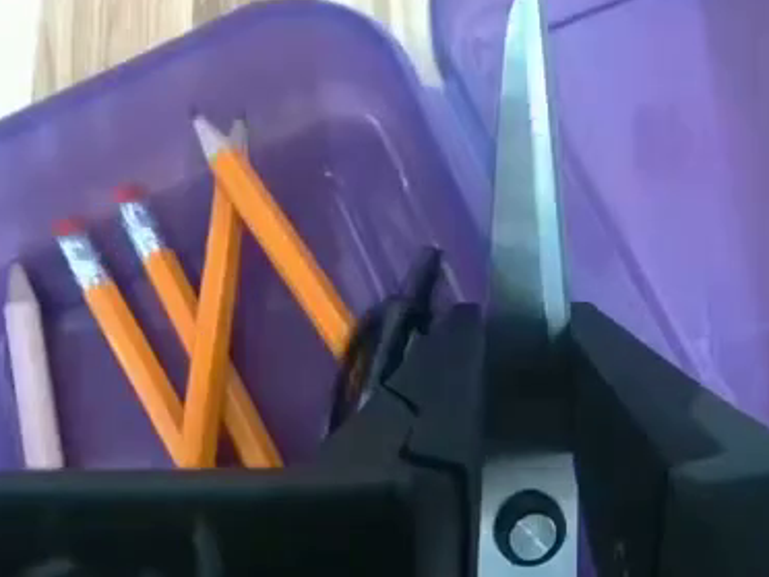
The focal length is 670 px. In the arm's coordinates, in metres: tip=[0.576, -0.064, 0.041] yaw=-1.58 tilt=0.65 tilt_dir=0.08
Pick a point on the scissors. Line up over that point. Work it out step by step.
Scissors: at (524, 149)
Where the gripper would land: (514, 328)
Gap right in the picture ≈ 0.001 m
Gap up in the picture ≈ 0.022 m
Picture right, in the arm's axes = (cos(yaw), sin(yaw)) = (cos(-1.58), sin(-1.58)) = (-0.009, -1.000)
Picture up, in the arm's axes = (-sin(yaw), cos(yaw)) = (1.000, -0.009)
Move = gap right · picture right + gap up · picture up = 0.001 · (-0.009, -1.000) + 0.022 · (1.000, -0.009) = (0.022, -0.001) m
Target = tip + move = (0.576, -0.064) + (0.022, -0.001) = (0.598, -0.065) m
Length of the move = √(0.022² + (-0.001)²) = 0.022 m
Lined up to begin with (within 0.02 m)? 0.022 ≥ 0.02, so no
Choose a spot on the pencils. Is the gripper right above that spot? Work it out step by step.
Pencils: at (180, 325)
Where the gripper would land: (514, 328)
Gap right in the picture ≈ -0.073 m
Gap up in the picture ≈ 0.005 m
Picture right, in the arm's axes = (cos(yaw), sin(yaw)) = (cos(-1.58), sin(-1.58)) = (-0.009, -1.000)
Picture up, in the arm's axes = (-sin(yaw), cos(yaw)) = (1.000, -0.009)
Move = gap right · picture right + gap up · picture up = -0.073 · (-0.009, -1.000) + 0.005 · (1.000, -0.009) = (0.006, 0.073) m
Target = tip + move = (0.576, -0.064) + (0.006, 0.073) = (0.582, 0.009) m
Length of the move = √(0.006² + 0.073²) = 0.073 m
Lined up (within 0.02 m)? 0.073 ≥ 0.02, so no
